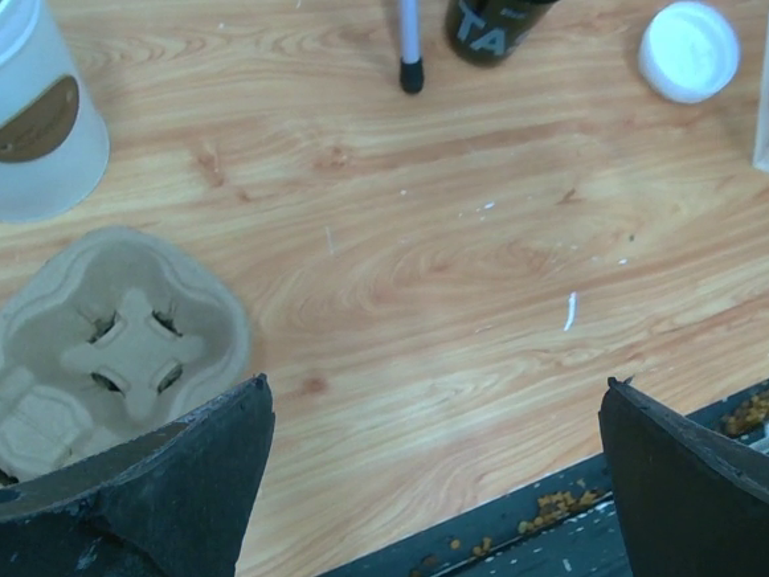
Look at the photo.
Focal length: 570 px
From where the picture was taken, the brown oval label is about 292 millimetres away.
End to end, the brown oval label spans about 52 millimetres.
